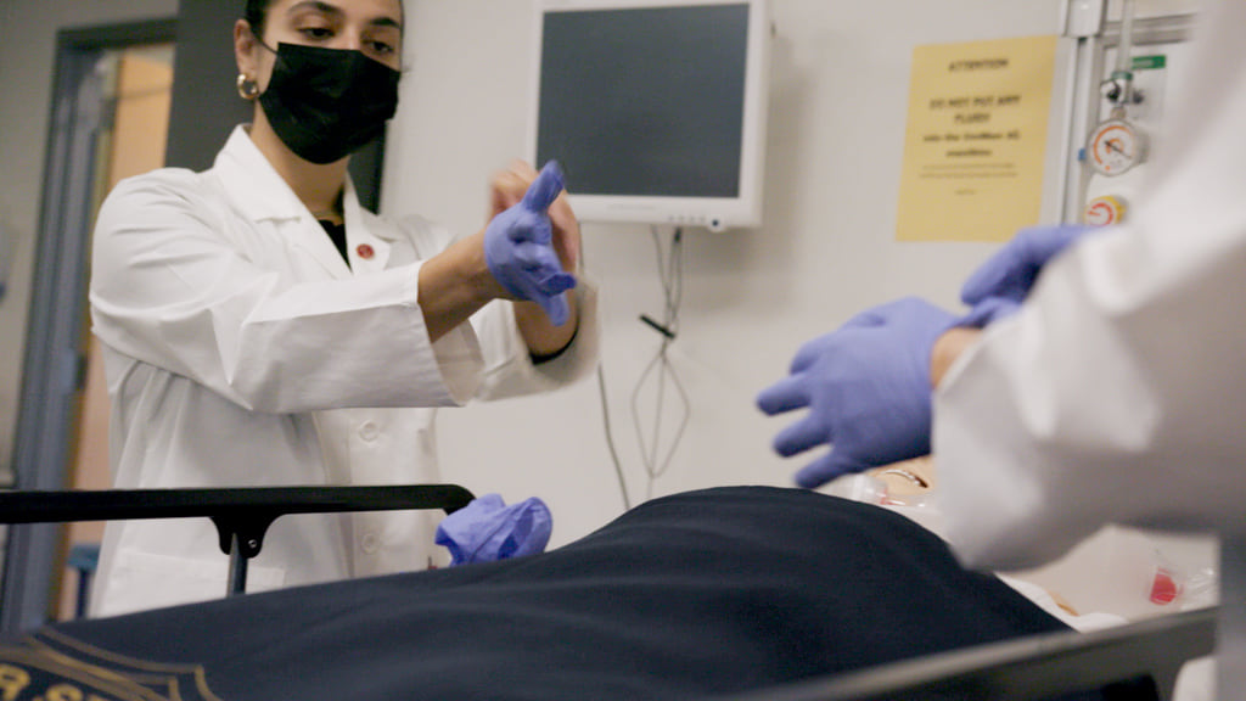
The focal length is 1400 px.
### I need the actual distance from the white lab coat at (278, 374) to the purple nitrile glove at (863, 392), not the on-screen one.
A) 3.2 feet
B) 5.1 feet
C) 8.0 feet
D) 2.0 feet
D

### What's the actual width across the purple nitrile glove at (863, 392)?
A) 0.7 feet
B) 0.4 feet
B

### Please determine how far apart the black face mask at (327, 100) and the coiled cable on wall at (662, 364) are.
A) 4.8 feet
B) 0.6 feet
C) 1.2 feet
D) 2.4 feet
D

### How long is the lab coat pocket at its longest point?
A) 0.6 feet
B) 0.1 feet
C) 0.3 feet
D) 0.2 feet
A

### Is the white lab coat at (278, 374) more than 2.5 feet in width?
A) Yes
B) No
B

